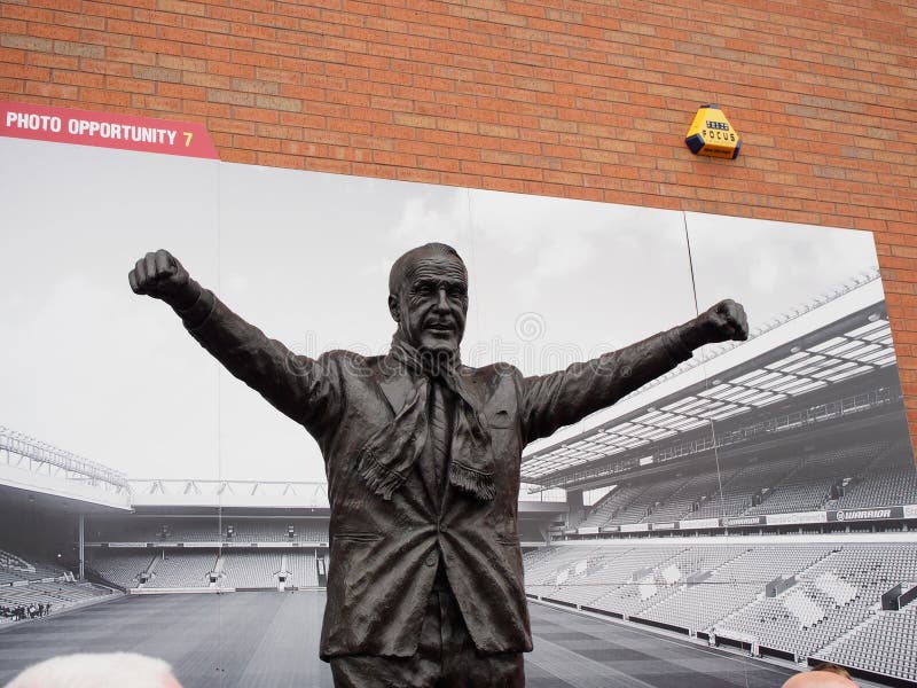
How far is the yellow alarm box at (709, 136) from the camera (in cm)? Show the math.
Edges: (684, 141), (741, 141)
Physical size ~ 28.4 cm
Size in the image = 741 - 684 = 57 px
Focal length ~ 820 px
Distance from the camera = focal length * physical size / size in the image = 820 * 28.4 / 57 = 408.6 cm
